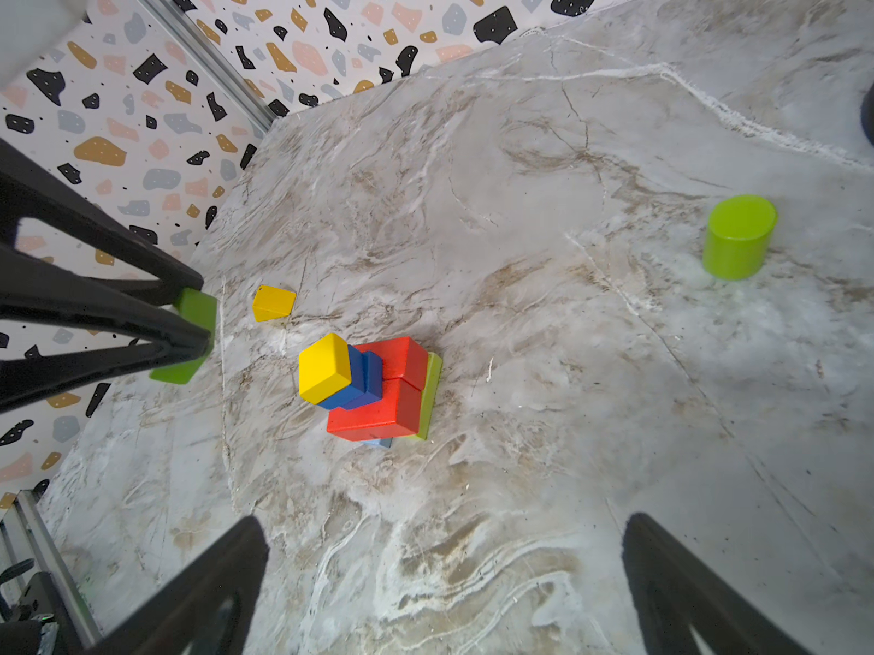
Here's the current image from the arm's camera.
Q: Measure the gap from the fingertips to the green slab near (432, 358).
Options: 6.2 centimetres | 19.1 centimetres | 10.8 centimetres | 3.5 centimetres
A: 19.1 centimetres
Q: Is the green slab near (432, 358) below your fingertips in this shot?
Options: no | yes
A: no
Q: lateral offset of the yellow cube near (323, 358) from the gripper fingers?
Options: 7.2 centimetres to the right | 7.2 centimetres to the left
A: 7.2 centimetres to the left
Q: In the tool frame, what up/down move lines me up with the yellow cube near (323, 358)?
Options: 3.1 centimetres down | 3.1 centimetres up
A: 3.1 centimetres down
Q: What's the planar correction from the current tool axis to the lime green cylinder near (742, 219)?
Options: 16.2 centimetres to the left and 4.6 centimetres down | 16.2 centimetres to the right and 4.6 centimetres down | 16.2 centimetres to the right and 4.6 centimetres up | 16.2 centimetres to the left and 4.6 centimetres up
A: 16.2 centimetres to the right and 4.6 centimetres up
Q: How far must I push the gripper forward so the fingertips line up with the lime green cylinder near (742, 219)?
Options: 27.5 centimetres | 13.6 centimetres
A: 13.6 centimetres
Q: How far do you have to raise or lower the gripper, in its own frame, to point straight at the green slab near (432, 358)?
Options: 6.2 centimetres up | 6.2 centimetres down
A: 6.2 centimetres down
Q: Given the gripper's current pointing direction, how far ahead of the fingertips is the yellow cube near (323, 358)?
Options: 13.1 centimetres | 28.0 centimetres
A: 13.1 centimetres
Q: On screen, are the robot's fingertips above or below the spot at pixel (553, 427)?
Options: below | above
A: below
